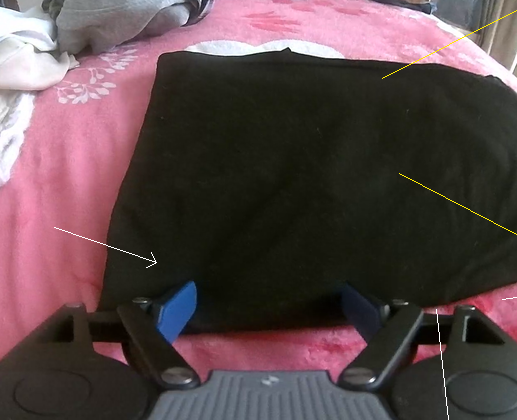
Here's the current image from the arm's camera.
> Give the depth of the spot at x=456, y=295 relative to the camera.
Estimated at 152 mm.
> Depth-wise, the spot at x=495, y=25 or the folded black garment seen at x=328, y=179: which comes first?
Closer: the folded black garment seen at x=328, y=179
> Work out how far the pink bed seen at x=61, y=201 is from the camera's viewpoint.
192 mm, roughly.
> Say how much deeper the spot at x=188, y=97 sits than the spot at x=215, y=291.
My estimate is 96 mm.
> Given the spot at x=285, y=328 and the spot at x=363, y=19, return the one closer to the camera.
Should be the spot at x=285, y=328.
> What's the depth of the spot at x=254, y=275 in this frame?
Somewhere near 159 mm.
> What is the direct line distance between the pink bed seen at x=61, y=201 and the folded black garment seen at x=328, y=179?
approx 191 mm
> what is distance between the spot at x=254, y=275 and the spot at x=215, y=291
My estimate is 22 mm.
